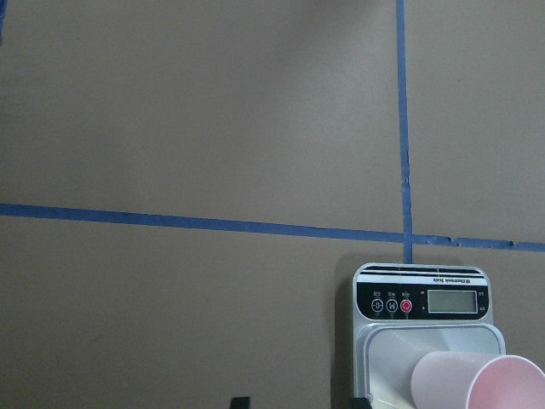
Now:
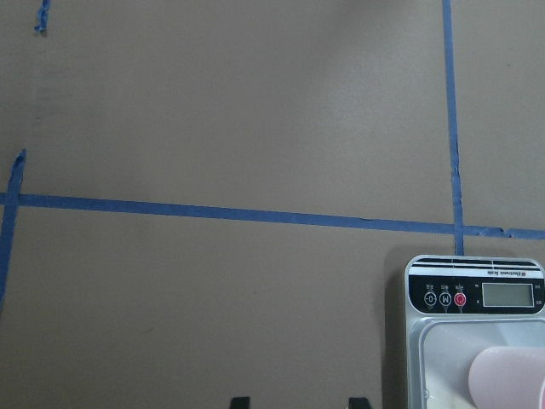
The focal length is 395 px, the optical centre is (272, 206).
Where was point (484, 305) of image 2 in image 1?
[430, 311]
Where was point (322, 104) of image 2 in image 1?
[277, 116]
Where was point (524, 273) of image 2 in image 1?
[468, 281]
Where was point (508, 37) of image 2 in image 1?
[459, 54]
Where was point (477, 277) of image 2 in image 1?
[423, 284]
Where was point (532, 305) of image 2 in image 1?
[476, 311]
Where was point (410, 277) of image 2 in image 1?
[358, 284]
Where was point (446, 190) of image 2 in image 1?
[396, 200]
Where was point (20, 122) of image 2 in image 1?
out of view
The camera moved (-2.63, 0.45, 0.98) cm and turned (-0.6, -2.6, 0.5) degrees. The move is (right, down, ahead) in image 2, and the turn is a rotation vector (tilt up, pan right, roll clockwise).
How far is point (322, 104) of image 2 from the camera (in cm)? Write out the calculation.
In image 1: (277, 116)
Lens distortion: small
With the camera's turn undone = (277, 116) rotated by (0.6, 2.6, -0.5) degrees = (294, 111)
Disparity in x = 294 - 322 = -28 px
Pixels from centre = 294 - 272 = 22 px
Depth = (focal length · move right - pixels from centre · move ahead) / disparity = (395 · (-2.63) - 22 · 0.98) / (-28) = (-1038.85 - 21.56) / (-28) = -1060.41 / (-28) = 37.9 cm
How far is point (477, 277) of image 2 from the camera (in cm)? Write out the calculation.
In image 1: (423, 284)
Lens distortion: small
With the camera's turn undone = (423, 284) rotated by (0.6, 2.6, -0.5) degrees = (444, 280)
Disparity in x = 444 - 477 = -33 px
Pixels from centre = 444 - 272 = 172 px
Depth = (focal length · move right - pixels from centre · move ahead) / disparity = (395 · (-2.63) - 172 · 0.98) / (-33) = (-1038.85 - 168.56) / (-33) = -1207.41 / (-33) = 36.6 cm
